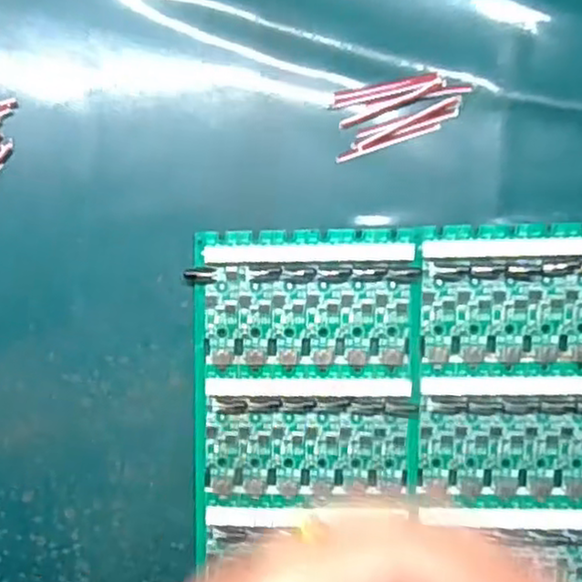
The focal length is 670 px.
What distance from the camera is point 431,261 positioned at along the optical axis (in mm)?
329

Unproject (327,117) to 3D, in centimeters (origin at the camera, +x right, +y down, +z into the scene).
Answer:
(1.4, -7.8, 33.1)

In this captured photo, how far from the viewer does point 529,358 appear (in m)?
0.332

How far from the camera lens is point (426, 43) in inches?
13.19

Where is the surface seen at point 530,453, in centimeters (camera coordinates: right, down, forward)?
(11.0, 7.9, 33.1)

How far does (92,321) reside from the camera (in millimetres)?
321

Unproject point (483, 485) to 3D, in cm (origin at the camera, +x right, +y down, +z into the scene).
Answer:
(8.9, 9.4, 32.8)

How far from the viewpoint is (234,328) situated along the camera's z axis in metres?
0.323

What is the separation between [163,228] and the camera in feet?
1.060

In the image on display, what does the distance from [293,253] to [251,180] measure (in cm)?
4.0

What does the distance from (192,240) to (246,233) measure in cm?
2.6

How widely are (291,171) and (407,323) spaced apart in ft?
0.295

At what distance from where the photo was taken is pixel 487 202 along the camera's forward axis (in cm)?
33.8

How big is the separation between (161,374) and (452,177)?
16.5 centimetres

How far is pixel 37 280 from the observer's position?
319 millimetres

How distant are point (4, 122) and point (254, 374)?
17.2 cm

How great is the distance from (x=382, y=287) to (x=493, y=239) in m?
0.054

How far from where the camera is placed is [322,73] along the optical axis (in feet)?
1.090
